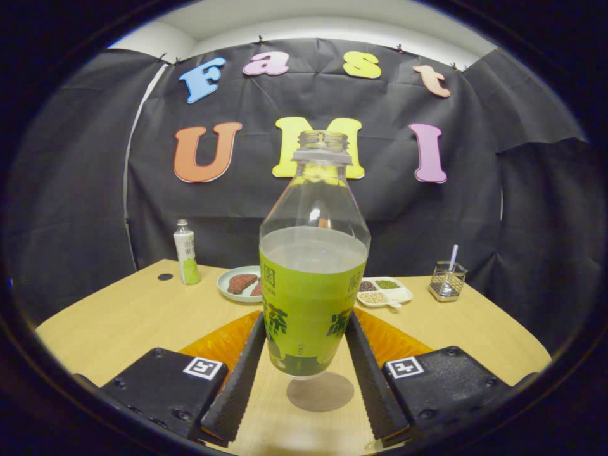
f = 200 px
depth difference (point 395,177 farther than the pale plate at pixel 224,285) (inches) ... 7.8
3D dist point 395,177 to the orange coaster at pixel 220,342 (inches) ... 30.6
the orange coaster at pixel 220,342 z distance from camera (inches) ... 3.6
camera range to point 394,280 (inches) ... 21.7
point 296,213 vs point 378,158 farther ... point 378,158
depth to point 342,194 (inches) ... 4.0
est. distance point 296,213 to the pale plate at pixel 224,285 (inches) ... 19.2
